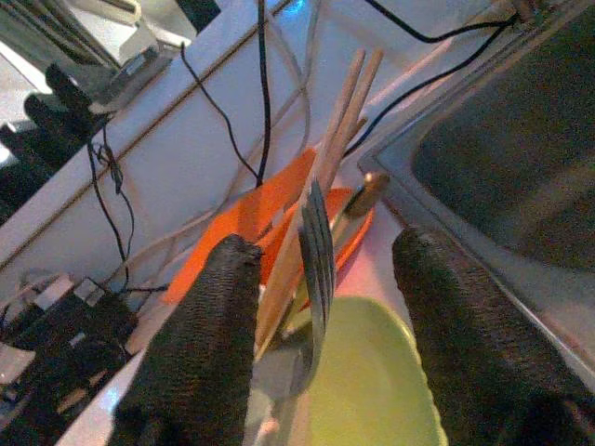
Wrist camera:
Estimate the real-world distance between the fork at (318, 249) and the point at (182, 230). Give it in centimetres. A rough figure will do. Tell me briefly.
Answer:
Somewhere around 47 cm.
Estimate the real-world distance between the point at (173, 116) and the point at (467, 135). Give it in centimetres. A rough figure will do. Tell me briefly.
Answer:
Somewhere around 36 cm.
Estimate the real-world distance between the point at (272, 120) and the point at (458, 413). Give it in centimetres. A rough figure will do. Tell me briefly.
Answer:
Somewhere around 45 cm.
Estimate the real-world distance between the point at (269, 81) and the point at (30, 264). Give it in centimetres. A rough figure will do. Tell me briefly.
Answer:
Somewhere around 47 cm.
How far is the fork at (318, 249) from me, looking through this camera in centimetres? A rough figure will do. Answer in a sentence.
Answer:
It's about 11 cm away.
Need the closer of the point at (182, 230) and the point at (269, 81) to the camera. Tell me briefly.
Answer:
The point at (269, 81), by the look of it.
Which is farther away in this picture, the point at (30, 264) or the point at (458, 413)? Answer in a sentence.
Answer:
The point at (30, 264) is farther.
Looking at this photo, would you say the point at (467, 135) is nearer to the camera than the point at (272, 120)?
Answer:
yes
